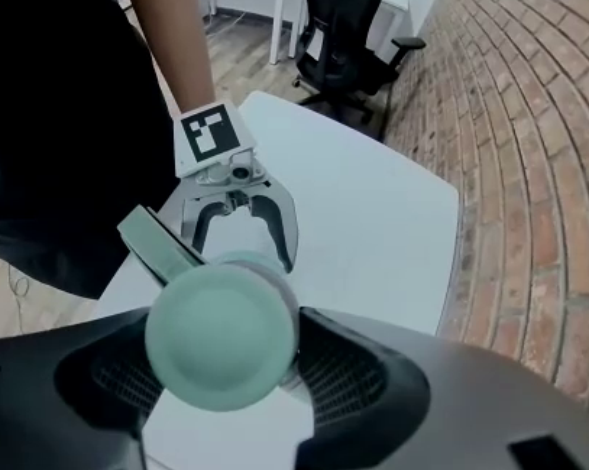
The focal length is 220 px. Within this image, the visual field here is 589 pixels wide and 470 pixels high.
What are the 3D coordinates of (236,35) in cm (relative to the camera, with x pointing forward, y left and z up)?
(162.1, 47.9, 202.8)

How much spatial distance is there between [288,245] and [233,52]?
2.167 metres

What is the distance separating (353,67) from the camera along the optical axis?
949 mm

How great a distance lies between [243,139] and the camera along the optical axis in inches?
8.23

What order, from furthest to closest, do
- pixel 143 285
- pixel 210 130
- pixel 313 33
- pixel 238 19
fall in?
1. pixel 238 19
2. pixel 313 33
3. pixel 143 285
4. pixel 210 130

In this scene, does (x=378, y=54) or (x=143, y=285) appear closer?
(x=143, y=285)

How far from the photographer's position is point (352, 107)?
1.522 meters

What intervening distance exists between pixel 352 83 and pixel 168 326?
1.329 meters

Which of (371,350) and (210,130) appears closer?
(371,350)

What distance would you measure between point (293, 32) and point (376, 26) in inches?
28.40

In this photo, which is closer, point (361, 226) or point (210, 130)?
point (210, 130)

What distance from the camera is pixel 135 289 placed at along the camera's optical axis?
1.027 ft

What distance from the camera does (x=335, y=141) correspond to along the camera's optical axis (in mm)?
491

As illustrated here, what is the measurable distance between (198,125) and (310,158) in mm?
310

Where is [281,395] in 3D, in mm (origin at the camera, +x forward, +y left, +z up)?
(334, 9, -269)

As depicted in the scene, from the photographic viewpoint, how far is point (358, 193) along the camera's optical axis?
464mm

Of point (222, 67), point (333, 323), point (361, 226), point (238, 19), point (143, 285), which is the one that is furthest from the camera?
point (238, 19)

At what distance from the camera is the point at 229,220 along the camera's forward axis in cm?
39.3

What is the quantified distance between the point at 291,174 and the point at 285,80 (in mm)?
1568

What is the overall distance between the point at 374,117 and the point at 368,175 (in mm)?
1397

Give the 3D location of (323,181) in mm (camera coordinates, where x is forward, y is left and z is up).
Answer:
(455, -63, 110)

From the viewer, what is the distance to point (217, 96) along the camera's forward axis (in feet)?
4.449

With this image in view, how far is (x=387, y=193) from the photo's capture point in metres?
0.481
